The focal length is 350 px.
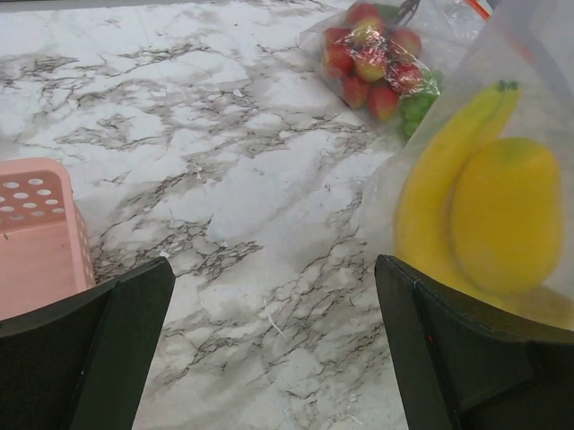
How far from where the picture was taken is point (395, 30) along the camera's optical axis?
0.398 metres

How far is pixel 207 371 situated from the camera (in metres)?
0.295

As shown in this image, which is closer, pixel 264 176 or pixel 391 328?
pixel 391 328

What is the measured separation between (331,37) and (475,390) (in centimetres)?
40.8

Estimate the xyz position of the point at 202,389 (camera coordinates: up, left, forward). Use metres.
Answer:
(-0.141, 0.073, 0.290)

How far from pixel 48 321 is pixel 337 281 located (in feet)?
0.974

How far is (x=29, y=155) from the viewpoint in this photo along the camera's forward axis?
0.320 metres

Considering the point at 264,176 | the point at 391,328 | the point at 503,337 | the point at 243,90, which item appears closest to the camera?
the point at 503,337

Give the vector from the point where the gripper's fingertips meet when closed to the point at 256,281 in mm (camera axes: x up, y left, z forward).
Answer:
(-40, 24, 184)

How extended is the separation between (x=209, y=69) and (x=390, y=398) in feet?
1.312

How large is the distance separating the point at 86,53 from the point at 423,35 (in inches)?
15.55

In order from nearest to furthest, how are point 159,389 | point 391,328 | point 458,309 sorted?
point 458,309
point 391,328
point 159,389

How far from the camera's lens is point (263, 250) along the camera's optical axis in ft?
1.136

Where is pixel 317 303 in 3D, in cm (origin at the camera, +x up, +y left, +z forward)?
(-8.1, -2.7, 34.2)

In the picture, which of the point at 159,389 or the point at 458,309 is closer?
the point at 458,309

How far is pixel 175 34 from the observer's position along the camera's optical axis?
0.414 m

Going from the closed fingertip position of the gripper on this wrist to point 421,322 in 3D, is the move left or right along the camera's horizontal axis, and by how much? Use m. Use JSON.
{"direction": "right", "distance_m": 0.045}

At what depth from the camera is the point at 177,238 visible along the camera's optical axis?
1.076 feet

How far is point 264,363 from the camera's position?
309 millimetres

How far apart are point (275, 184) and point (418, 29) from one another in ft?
0.898

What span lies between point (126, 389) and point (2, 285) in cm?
24.9

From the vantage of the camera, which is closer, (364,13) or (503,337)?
(503,337)

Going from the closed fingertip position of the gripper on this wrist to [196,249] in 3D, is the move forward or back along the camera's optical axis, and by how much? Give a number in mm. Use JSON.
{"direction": "forward", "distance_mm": 180}

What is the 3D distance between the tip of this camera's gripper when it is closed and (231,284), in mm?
188

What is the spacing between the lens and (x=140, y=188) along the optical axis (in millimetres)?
336

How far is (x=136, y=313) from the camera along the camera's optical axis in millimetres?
113

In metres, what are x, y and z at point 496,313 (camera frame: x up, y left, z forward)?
(-0.023, -0.050, 0.085)
